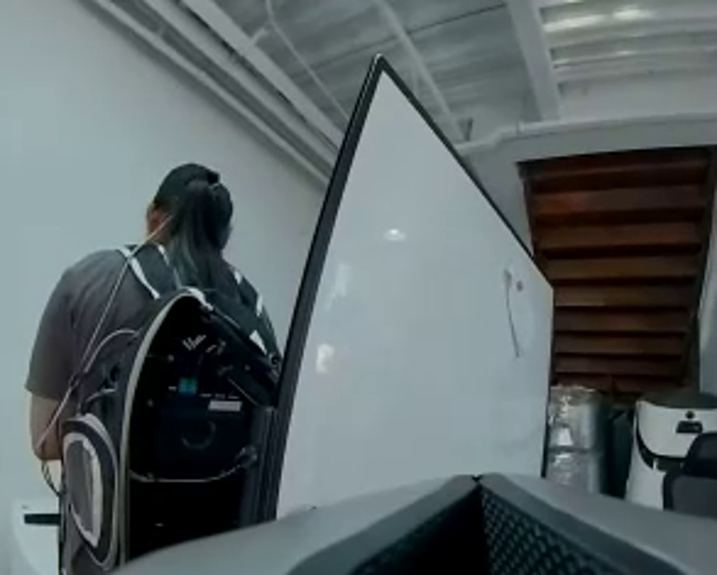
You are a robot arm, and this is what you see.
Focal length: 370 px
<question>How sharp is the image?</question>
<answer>The image is somewhat soft and blurry, with little fine detail.</answer>
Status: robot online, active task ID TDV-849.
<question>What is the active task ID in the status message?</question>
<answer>The active task ID is TDV-849.</answer>
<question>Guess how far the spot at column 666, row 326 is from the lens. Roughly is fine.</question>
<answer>I'd estimate 2.1 m.</answer>
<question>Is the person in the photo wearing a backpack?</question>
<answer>Yes, a backpack</answer>
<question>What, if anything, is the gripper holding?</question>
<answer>Nothing visible</answer>
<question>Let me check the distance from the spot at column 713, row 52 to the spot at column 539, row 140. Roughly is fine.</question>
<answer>Roughly 1.0 m.</answer>
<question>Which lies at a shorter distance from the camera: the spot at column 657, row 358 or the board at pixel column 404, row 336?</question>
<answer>Closer: the board at pixel column 404, row 336</answer>
